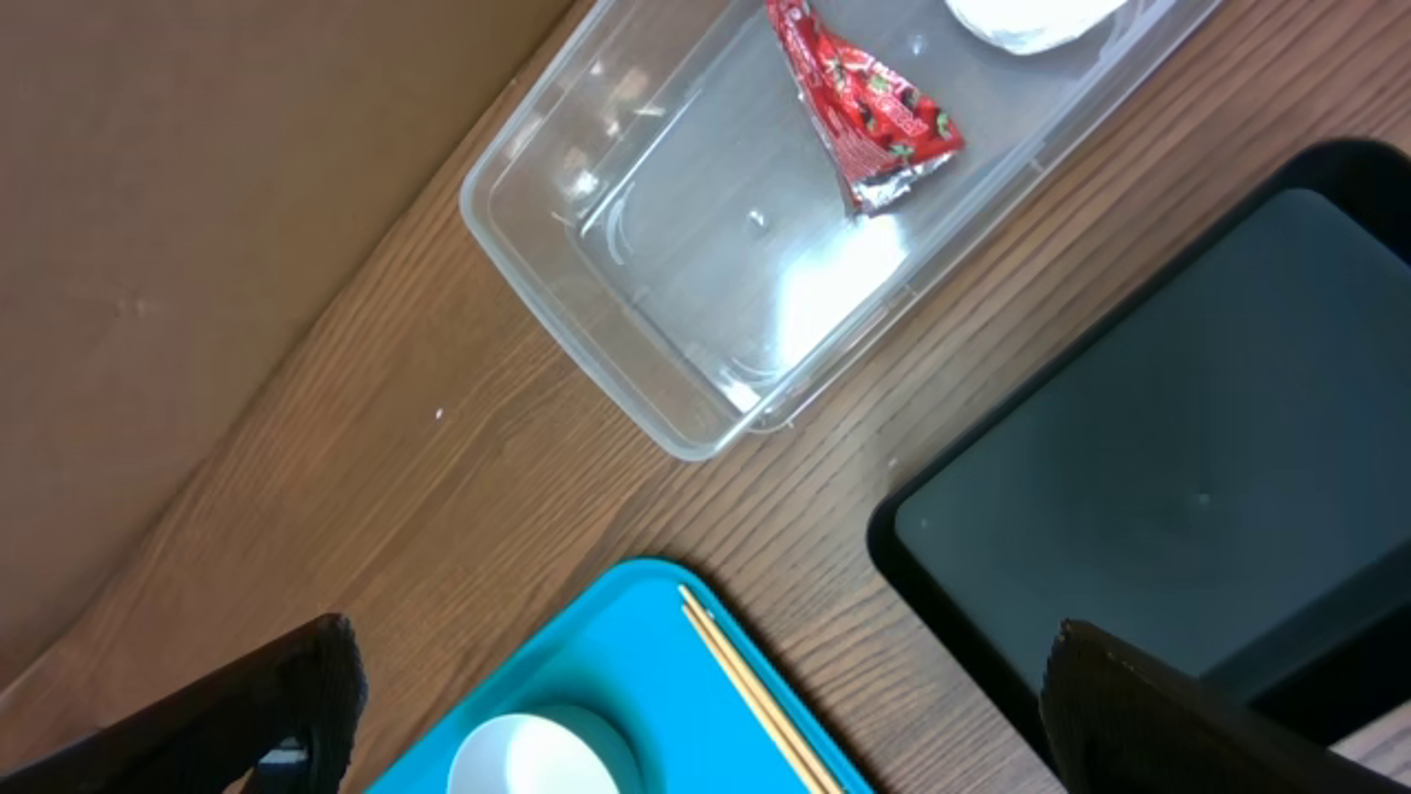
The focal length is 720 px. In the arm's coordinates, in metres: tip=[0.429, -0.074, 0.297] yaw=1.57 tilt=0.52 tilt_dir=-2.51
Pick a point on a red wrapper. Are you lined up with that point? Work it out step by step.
Red wrapper: pixel (889, 133)
Going straight down, the gripper lands at: (881, 450)
Error right in the picture ≈ 0.004 m
Error up in the picture ≈ 0.164 m
Picture right, in the arm's axes = (cos(yaw), sin(yaw)) = (cos(1.57), sin(1.57)) = (0.001, 1.000)
Picture up, in the arm's axes = (-sin(yaw), cos(yaw)) = (-1.000, 0.001)
Move = error right × picture right + error up × picture up = 0.004 × (0.001, 1.000) + 0.164 × (-1.000, 0.001) = (-0.164, 0.004) m
Target = tip + move = (0.429, -0.074) + (-0.164, 0.004) = (0.265, -0.070) m
Length of the move = √((-0.164)² + 0.004²) = 0.164 m
Lined up (within 0.02 m)? 0.164 ≥ 0.02, so no
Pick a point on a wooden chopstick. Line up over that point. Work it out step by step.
Wooden chopstick: pixel (777, 731)
Going straight down, the gripper lands at: (881, 450)
Error right in the picture ≈ -0.054 m
Error up in the picture ≈ -0.159 m
Picture right, in the arm's axes = (cos(yaw), sin(yaw)) = (cos(1.57), sin(1.57)) = (0.001, 1.000)
Picture up, in the arm's axes = (-sin(yaw), cos(yaw)) = (-1.000, 0.001)
Move = error right × picture right + error up × picture up = -0.054 × (0.001, 1.000) + (-0.159) × (-1.000, 0.001) = (0.159, -0.054) m
Target = tip + move = (0.429, -0.074) + (0.159, -0.054) = (0.588, -0.128) m
Length of the move = √(0.159² + (-0.054)²) = 0.168 m
Lined up before the move (within 0.02 m)? 0.168 ≥ 0.02, so no
